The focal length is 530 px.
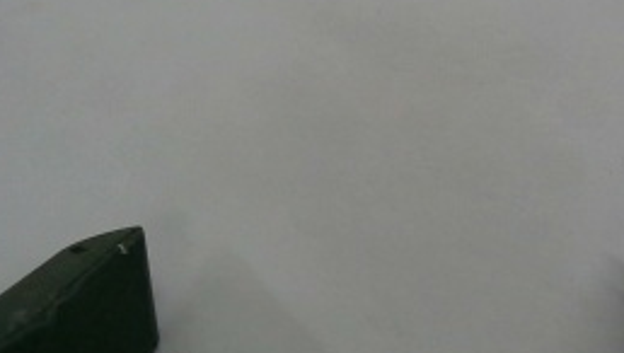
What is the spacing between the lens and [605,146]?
108 millimetres

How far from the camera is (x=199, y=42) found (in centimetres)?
13.3

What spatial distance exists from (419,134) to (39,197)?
0.267 ft

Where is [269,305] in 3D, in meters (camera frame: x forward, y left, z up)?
(0.099, 0.008, -0.024)

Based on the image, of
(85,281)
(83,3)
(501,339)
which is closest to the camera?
(85,281)

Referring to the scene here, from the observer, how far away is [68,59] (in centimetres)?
13.4

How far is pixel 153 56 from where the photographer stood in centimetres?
13.2

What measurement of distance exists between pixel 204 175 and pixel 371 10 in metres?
0.059

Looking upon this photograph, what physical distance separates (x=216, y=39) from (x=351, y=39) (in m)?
0.033

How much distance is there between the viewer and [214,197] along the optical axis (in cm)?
11.2

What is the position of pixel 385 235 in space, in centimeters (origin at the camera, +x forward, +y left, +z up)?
(10.3, -1.5, -1.2)

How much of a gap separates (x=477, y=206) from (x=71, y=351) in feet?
0.248

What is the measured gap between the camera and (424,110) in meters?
0.117

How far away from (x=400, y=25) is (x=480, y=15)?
0.066ft

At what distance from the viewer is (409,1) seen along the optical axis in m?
0.134

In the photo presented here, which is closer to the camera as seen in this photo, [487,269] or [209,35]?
[487,269]

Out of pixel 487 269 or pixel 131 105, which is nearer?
pixel 487 269

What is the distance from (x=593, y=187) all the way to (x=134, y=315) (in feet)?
0.296

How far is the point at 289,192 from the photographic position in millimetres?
111

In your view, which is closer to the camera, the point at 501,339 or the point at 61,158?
the point at 501,339

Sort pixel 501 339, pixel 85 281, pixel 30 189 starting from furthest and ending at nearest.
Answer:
pixel 30 189, pixel 501 339, pixel 85 281

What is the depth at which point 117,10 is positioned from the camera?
141mm

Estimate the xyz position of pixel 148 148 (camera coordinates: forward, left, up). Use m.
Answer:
(0.119, 0.035, 0.006)
